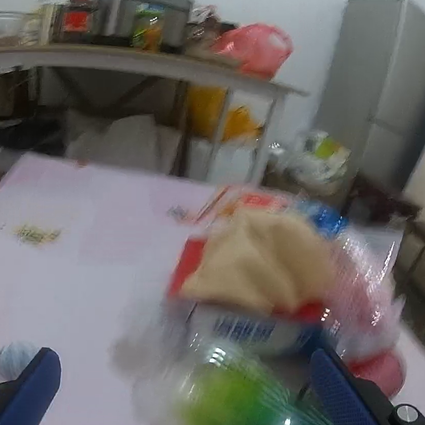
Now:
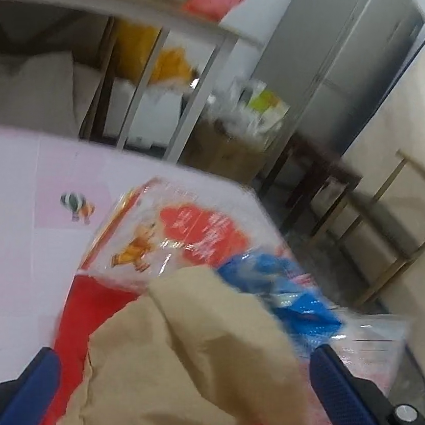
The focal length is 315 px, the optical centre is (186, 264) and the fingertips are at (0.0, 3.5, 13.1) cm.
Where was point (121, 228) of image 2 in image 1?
[215, 208]
